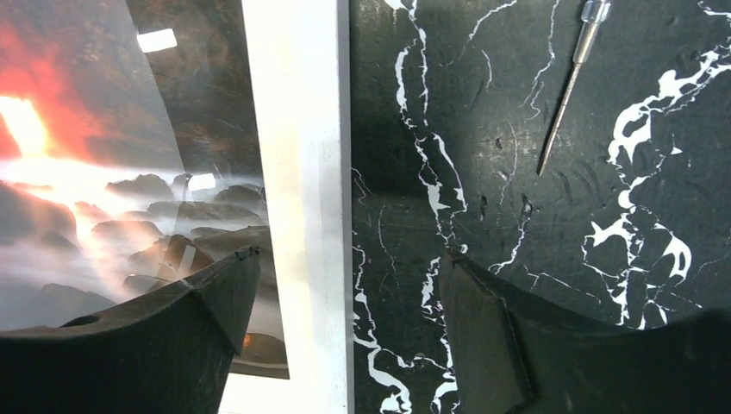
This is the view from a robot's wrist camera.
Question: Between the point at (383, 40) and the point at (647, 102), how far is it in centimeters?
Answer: 11.8 centimetres.

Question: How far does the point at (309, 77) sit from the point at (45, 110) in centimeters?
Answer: 14.4 centimetres.

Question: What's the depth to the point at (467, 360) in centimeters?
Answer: 10.2 centimetres.

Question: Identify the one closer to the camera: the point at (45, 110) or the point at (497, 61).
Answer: The point at (497, 61).

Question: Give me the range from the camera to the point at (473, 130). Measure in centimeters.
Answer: 17.5 centimetres.

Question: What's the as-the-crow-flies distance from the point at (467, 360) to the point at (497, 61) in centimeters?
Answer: 12.4 centimetres.

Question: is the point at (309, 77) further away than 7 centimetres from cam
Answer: Yes.

